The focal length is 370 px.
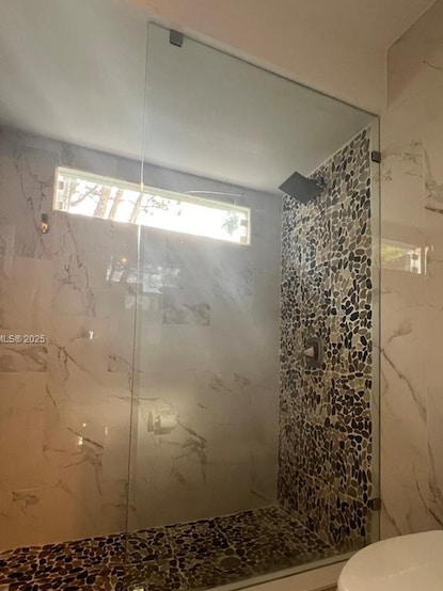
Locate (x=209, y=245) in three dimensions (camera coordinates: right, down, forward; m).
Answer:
(-0.05, -0.25, 2.03)

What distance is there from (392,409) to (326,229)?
3.24 feet

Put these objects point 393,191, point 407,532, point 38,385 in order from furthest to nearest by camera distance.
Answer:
point 38,385 > point 393,191 > point 407,532

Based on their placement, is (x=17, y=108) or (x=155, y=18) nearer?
(x=155, y=18)

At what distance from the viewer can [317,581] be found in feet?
3.97

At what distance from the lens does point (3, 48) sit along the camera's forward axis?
160 centimetres

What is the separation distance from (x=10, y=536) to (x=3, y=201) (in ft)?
5.32

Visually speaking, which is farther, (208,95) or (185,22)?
(208,95)

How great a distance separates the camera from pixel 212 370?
6.64ft

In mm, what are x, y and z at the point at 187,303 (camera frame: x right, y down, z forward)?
(-170, 60, 1973)

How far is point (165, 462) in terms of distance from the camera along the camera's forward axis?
1.83 m

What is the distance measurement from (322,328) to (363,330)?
279 mm

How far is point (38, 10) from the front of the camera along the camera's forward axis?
1.43 metres

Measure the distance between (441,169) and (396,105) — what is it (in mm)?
435

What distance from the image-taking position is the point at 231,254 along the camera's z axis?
2.08m

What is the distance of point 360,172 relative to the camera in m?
1.78

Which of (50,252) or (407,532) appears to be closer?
(407,532)

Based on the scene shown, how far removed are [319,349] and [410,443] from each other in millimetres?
676

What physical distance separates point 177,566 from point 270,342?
47.0 inches

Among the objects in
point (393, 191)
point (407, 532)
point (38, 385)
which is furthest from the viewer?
point (38, 385)

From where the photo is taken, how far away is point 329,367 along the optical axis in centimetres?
181

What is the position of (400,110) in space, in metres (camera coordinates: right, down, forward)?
(0.76, -0.76, 1.59)

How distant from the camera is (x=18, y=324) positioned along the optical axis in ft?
6.18
